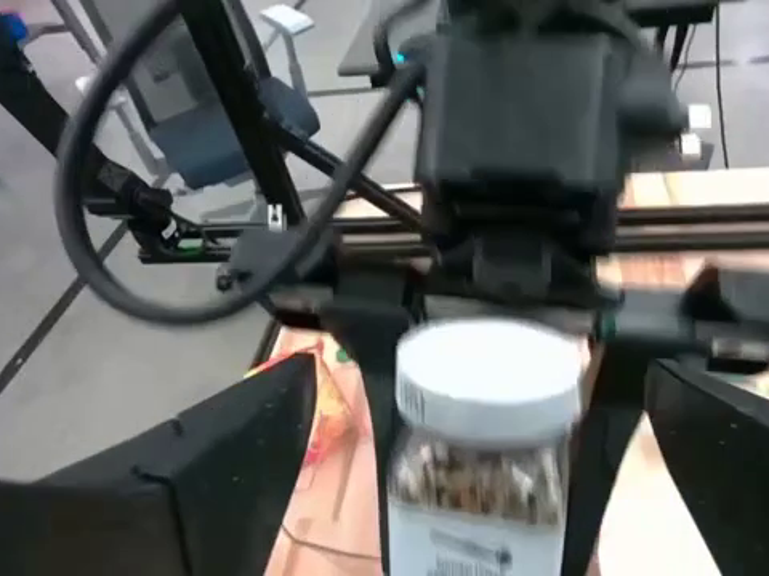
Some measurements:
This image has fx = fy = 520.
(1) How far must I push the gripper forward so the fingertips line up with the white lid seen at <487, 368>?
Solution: 0.9 cm.
